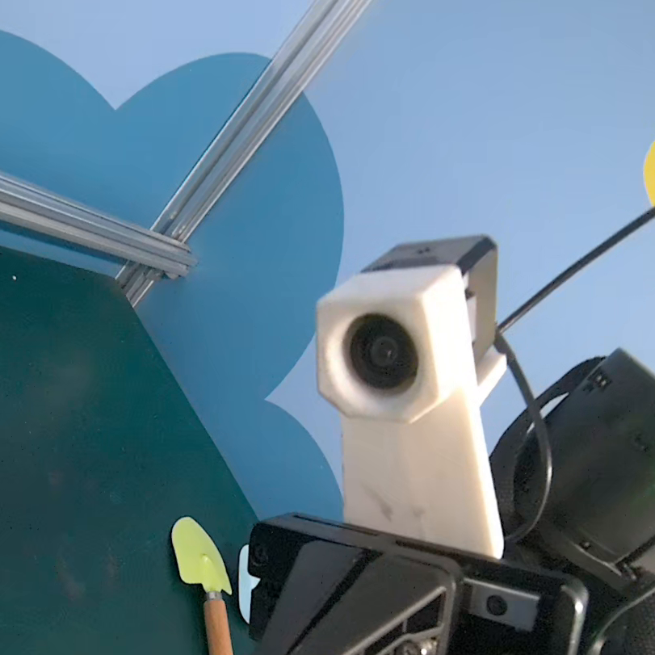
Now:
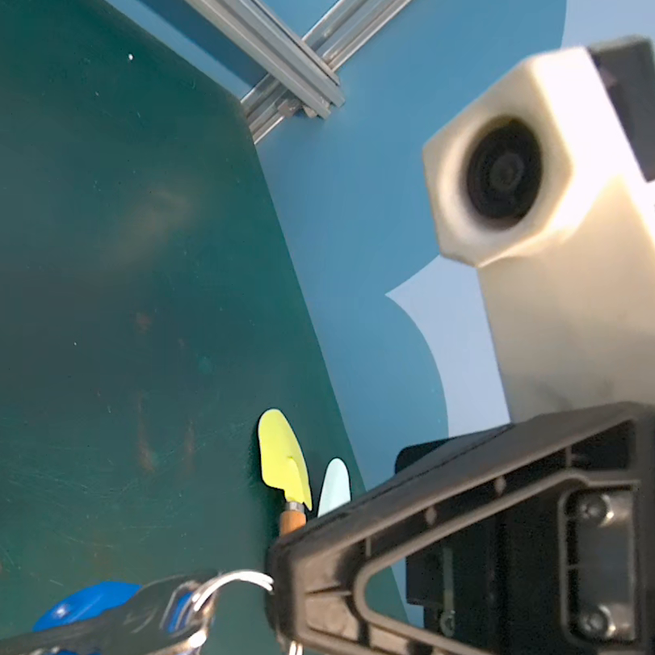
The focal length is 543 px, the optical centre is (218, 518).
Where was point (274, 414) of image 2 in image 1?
[184, 522]
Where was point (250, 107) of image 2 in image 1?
[125, 279]
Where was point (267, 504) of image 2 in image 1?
[189, 598]
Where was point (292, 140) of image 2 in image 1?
[164, 297]
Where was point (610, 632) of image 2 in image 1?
moved
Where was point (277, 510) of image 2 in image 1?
[199, 601]
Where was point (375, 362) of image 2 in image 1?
[269, 454]
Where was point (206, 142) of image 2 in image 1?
[89, 319]
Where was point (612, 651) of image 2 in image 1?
moved
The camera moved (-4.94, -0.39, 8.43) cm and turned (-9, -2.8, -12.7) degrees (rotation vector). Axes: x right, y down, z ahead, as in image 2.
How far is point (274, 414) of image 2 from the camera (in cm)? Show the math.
Same point in image 1: (184, 522)
Lens distortion: small, but non-square pixels can throw off triangulation
Depth ≈ 50.6 cm
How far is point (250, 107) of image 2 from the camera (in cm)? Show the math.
Same point in image 1: (125, 279)
Lens distortion: small, but non-square pixels can throw off triangulation
Depth ≈ 62.8 cm
